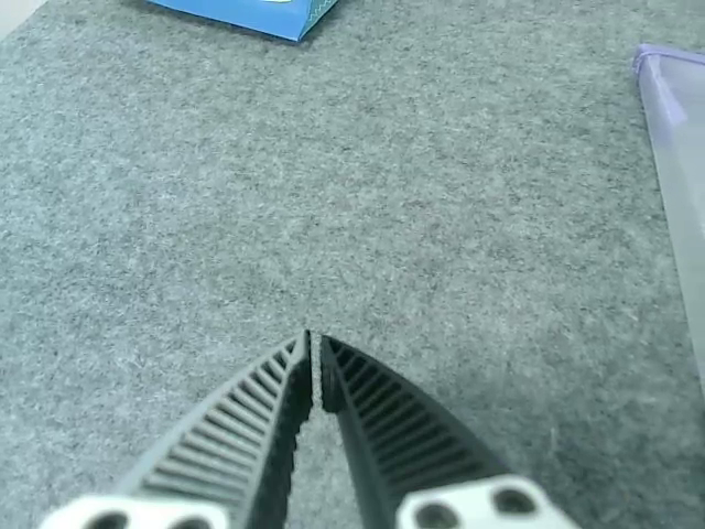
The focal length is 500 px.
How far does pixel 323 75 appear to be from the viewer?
13.36 inches

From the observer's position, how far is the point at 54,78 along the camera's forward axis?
0.361 metres

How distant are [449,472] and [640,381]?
17.3cm

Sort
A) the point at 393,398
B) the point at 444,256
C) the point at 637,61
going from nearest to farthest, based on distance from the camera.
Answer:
the point at 393,398
the point at 444,256
the point at 637,61

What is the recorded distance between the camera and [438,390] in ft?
0.727

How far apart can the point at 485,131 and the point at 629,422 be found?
6.94 inches

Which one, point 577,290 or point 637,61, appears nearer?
point 577,290

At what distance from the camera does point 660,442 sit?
0.668 feet

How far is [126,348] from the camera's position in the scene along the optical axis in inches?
9.62

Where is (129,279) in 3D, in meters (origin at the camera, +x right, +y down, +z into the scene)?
(-0.118, 0.007, 0.265)

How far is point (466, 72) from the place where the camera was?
1.081 feet

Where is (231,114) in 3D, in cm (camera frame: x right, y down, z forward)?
(-7.8, -9.9, 32.7)

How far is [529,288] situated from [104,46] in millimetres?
351

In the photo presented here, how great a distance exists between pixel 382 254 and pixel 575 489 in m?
0.135

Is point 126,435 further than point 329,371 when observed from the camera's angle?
Yes

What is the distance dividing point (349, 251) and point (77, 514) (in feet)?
0.657

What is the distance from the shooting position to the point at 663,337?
226 mm

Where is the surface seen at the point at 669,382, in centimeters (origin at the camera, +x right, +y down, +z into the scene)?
(13.8, 5.1, 21.5)

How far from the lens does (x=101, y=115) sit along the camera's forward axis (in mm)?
335

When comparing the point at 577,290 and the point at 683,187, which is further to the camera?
the point at 683,187

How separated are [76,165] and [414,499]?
314mm

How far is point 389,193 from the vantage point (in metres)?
0.282

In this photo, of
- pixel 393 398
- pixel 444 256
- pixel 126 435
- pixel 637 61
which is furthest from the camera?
pixel 637 61
